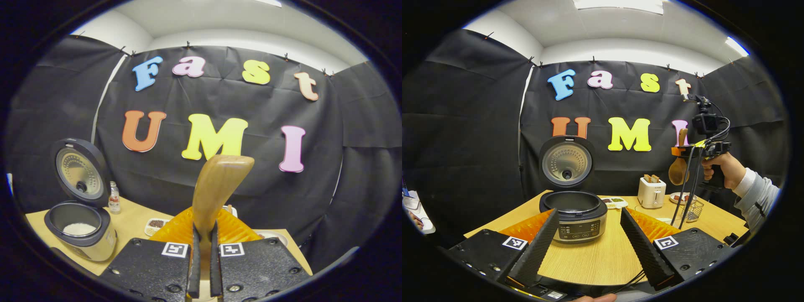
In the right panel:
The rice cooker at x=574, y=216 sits 0.330m from the camera.
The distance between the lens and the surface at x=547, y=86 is 1.000m.
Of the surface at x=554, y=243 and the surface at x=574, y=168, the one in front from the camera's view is the surface at x=554, y=243.
